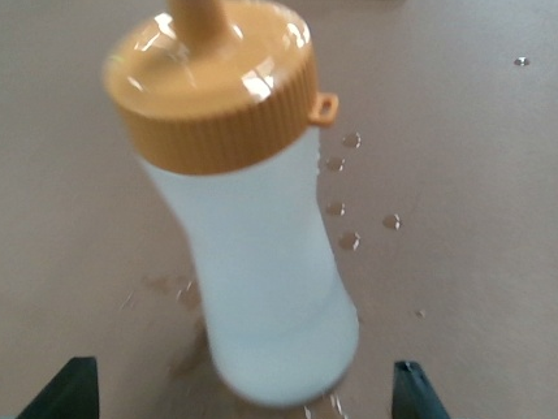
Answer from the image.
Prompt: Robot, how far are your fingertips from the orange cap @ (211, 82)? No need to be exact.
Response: 0.10 metres.

